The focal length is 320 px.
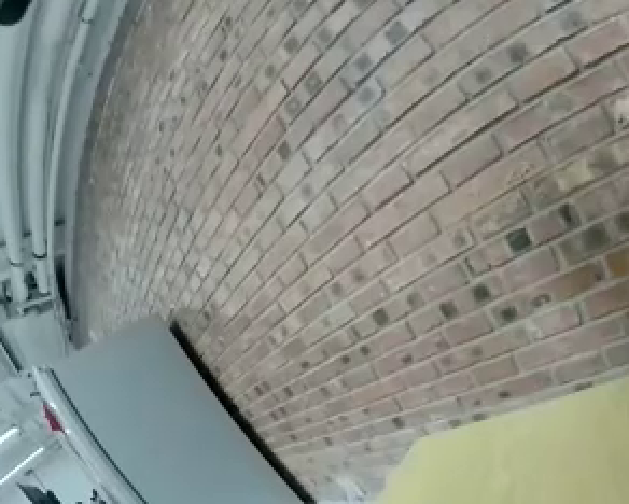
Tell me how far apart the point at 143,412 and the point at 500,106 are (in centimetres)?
144.9

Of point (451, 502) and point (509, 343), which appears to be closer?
point (451, 502)

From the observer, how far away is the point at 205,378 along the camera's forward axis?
4.906ft

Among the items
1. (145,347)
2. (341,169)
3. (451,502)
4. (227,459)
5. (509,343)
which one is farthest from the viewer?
(145,347)

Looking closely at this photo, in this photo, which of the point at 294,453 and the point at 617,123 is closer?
the point at 617,123

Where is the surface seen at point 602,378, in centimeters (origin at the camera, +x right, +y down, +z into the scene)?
(56.6, 22.1, 44.4)

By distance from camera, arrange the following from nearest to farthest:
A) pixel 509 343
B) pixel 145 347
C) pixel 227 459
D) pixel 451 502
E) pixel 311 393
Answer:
pixel 451 502
pixel 509 343
pixel 311 393
pixel 227 459
pixel 145 347

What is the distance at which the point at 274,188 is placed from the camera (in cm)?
90.2

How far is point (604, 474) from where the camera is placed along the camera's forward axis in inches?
7.17

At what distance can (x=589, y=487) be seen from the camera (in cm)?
18.2

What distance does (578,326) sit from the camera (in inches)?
18.64

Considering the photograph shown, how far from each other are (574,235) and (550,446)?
1.238ft

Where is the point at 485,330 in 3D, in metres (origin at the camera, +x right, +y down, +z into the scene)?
(0.355, 0.153, 0.605)

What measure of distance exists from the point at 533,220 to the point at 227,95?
0.840 meters

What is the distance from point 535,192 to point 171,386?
4.624 ft

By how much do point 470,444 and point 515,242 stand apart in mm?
384

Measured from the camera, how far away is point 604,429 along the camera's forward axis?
0.237 metres

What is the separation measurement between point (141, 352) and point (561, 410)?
1.455 metres

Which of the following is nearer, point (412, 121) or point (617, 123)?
point (617, 123)

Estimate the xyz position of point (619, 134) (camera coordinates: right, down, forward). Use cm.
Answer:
(45.9, -23.6, 39.3)

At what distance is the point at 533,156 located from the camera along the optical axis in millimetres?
495

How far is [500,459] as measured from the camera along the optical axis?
32.5cm

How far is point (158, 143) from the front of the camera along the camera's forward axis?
4.011ft
